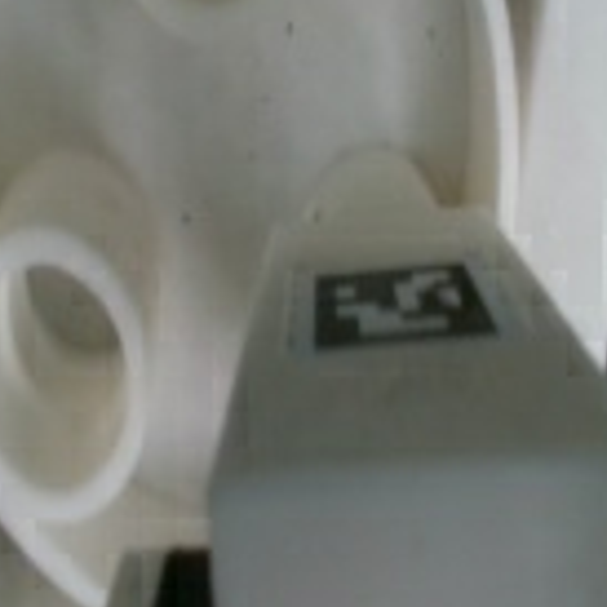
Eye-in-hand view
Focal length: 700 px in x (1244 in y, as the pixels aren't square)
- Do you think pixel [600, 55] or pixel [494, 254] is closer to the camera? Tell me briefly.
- Closer: pixel [494, 254]
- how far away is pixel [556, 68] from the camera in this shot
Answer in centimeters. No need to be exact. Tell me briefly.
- Its depth is about 11 centimetres.
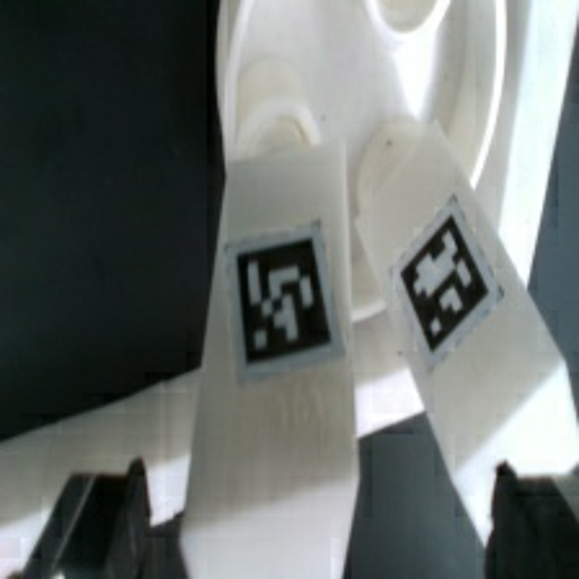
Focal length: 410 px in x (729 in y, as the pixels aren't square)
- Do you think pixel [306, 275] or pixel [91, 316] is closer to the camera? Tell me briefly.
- Closer: pixel [306, 275]
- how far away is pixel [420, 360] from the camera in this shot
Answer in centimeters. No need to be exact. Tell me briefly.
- Its depth is about 13 centimetres.
